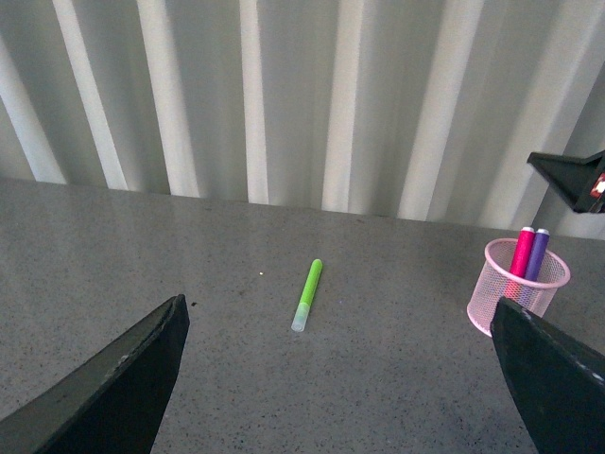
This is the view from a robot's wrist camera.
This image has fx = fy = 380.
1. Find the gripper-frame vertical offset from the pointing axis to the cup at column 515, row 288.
Move 18.9 centimeters down.
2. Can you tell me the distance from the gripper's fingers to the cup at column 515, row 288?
38.4 centimeters in a straight line.
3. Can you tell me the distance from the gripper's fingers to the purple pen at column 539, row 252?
39.2 centimeters in a straight line.
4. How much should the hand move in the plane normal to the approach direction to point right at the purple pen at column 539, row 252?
Move 24.9 centimeters right and 15.1 centimeters down.
